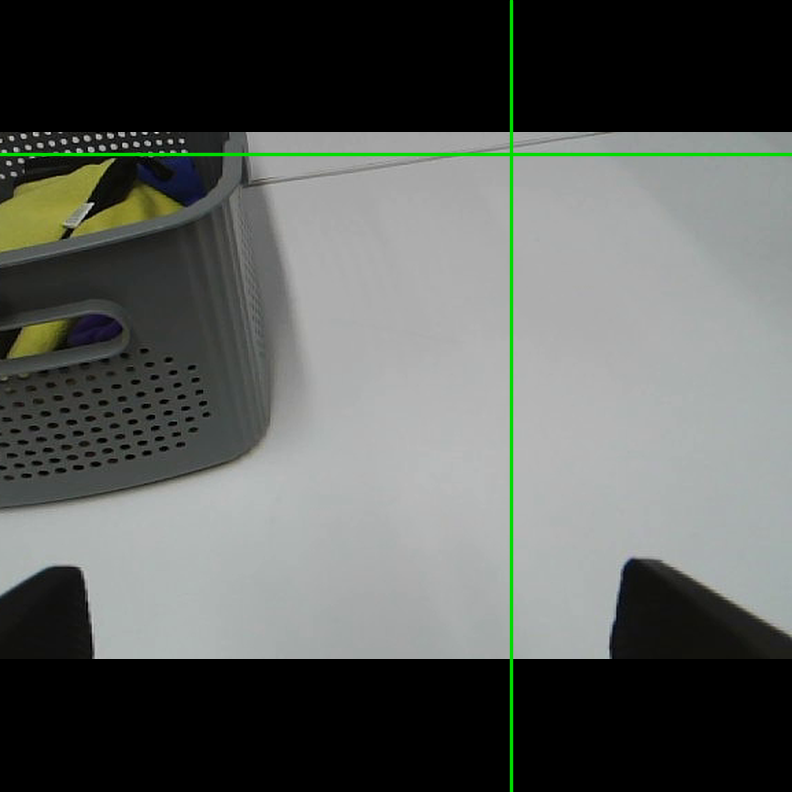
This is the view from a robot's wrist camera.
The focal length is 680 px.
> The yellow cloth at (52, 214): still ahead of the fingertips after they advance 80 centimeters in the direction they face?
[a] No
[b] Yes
a
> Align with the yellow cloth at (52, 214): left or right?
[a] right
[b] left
b
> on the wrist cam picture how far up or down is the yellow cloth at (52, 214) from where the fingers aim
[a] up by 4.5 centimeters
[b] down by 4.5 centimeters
a
